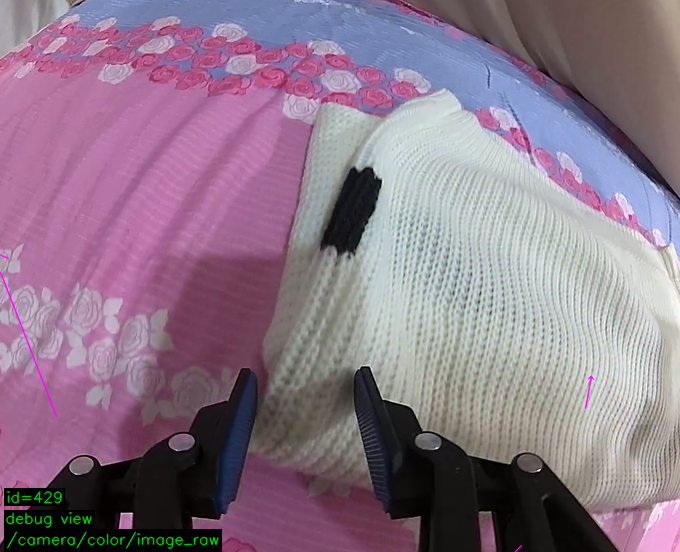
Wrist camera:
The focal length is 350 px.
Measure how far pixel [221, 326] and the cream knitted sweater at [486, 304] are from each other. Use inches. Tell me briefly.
Somewhere around 5.4 inches.
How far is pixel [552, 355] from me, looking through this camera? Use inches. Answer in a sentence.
It's 6.3 inches away.
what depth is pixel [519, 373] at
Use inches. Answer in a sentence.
I'd say 6.1 inches.
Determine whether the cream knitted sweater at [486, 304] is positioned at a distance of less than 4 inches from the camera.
no
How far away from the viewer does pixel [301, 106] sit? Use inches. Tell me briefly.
Roughly 9.7 inches from the viewpoint.
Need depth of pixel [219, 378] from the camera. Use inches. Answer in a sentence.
The depth is 6.2 inches.
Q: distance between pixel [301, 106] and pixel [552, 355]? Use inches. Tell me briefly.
approx 9.6 inches
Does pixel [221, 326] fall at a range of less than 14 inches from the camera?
yes
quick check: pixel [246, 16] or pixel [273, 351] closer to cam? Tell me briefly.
Pixel [273, 351], it seems.
